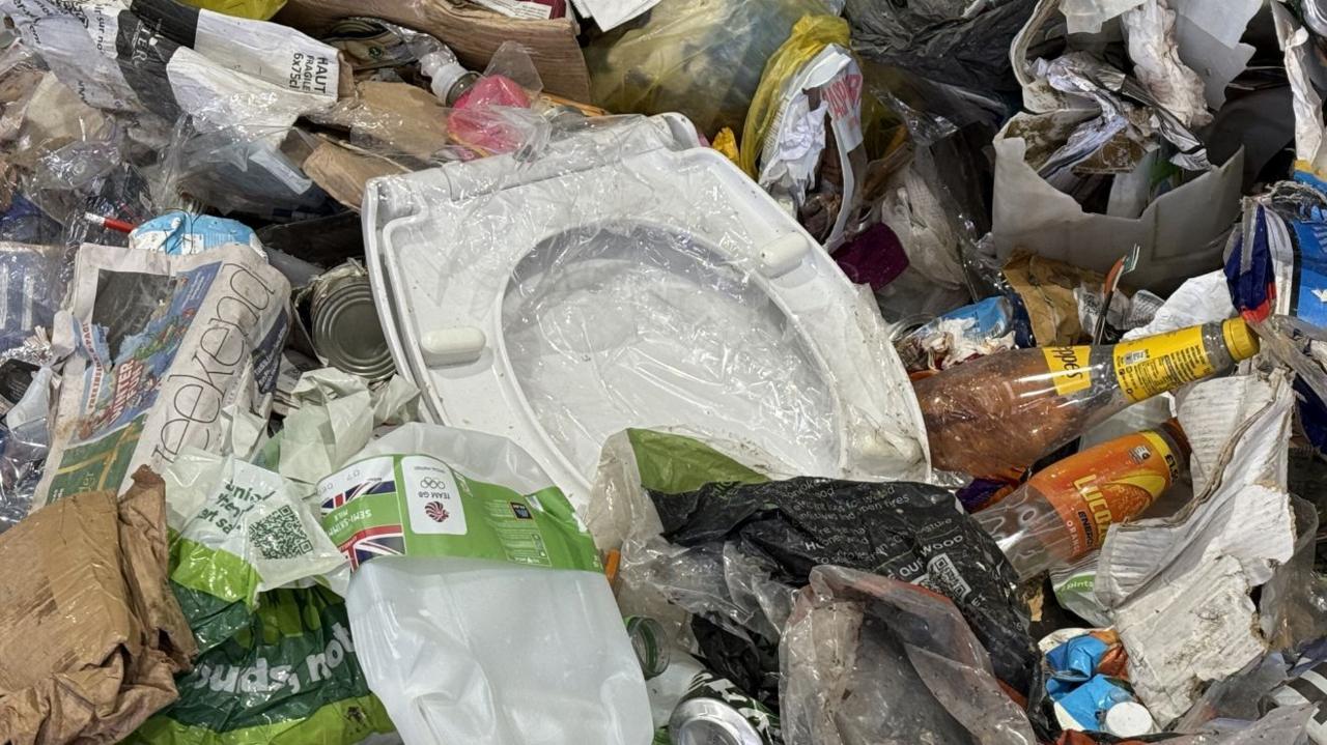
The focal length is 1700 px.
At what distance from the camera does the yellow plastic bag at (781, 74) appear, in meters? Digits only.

1.329

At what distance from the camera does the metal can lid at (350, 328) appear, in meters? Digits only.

1.215

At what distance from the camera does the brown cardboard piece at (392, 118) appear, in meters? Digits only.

1.283

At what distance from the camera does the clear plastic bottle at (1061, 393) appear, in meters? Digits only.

1.202

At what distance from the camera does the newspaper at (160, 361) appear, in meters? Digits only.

1.117

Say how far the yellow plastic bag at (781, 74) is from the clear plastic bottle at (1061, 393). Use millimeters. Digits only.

337

